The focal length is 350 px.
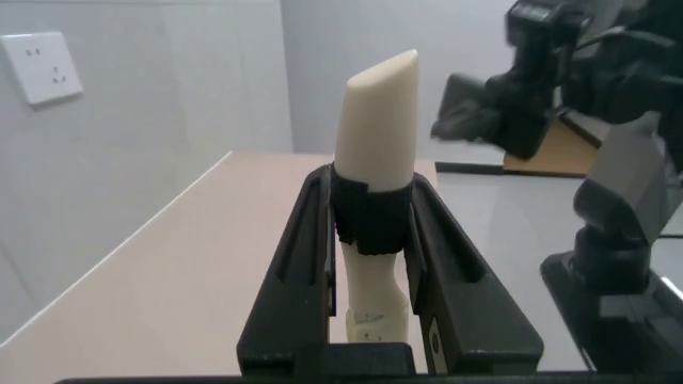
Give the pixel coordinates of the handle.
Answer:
(377,117)

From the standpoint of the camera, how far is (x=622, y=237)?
44.2 cm

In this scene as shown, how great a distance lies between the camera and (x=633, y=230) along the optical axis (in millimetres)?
431
